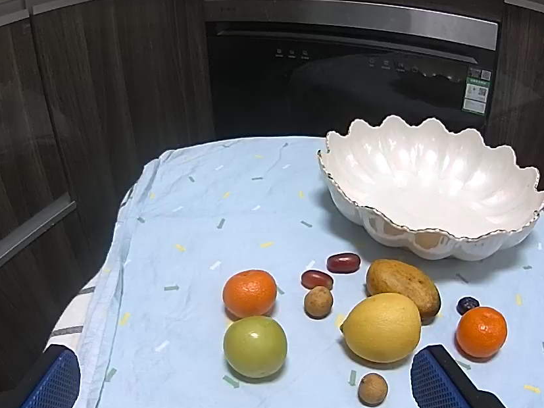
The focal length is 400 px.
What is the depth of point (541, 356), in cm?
27.8
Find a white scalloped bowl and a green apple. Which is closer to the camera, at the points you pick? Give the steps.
White scalloped bowl: at (431, 191), depth ≈ 49.7 cm
Green apple: at (255, 342), depth ≈ 28.1 cm
Compare the depths: 28.1 < 49.7
Closer to the camera: green apple
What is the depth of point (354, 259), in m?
0.391
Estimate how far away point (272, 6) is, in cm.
70.0
